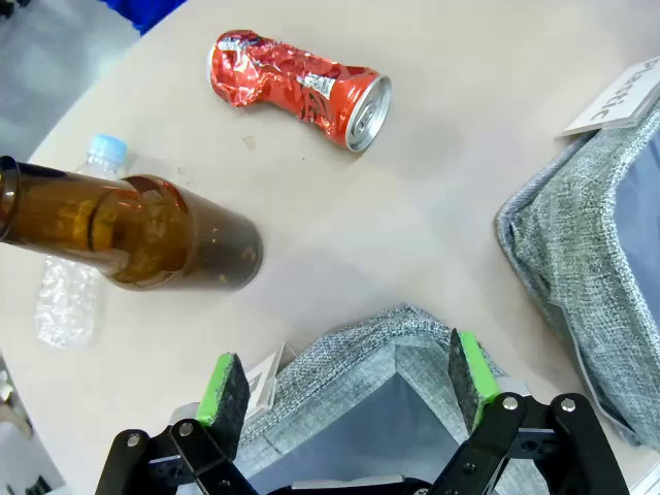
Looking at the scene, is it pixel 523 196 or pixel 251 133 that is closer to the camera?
pixel 523 196

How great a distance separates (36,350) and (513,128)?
465 mm

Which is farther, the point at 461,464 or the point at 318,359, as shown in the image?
the point at 318,359

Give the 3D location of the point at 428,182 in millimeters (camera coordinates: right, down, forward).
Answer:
(65, -47, 240)

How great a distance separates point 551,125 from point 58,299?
437 mm

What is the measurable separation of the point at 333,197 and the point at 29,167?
18.7cm

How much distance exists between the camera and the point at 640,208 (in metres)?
0.173

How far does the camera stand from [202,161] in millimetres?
267

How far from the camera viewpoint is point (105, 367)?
10.48 inches

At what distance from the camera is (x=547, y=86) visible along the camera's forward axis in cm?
23.1

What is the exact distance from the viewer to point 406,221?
23.9 cm

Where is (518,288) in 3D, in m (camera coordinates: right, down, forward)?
(0.123, 0.023, 0.223)

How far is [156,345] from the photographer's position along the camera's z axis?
260mm

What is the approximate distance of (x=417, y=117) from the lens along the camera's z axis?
0.245 meters

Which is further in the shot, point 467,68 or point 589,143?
point 467,68

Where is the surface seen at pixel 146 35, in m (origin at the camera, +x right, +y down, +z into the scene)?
(-0.182, -0.216, 0.295)

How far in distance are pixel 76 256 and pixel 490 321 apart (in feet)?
0.750

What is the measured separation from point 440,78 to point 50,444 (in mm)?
497

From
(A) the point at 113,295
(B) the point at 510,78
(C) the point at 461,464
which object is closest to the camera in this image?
(C) the point at 461,464

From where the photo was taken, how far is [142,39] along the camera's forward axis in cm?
29.5

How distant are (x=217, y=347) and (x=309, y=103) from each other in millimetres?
176

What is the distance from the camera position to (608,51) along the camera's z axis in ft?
0.730

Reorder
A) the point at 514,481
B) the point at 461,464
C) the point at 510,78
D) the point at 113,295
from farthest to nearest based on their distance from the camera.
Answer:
the point at 113,295 > the point at 510,78 > the point at 514,481 > the point at 461,464
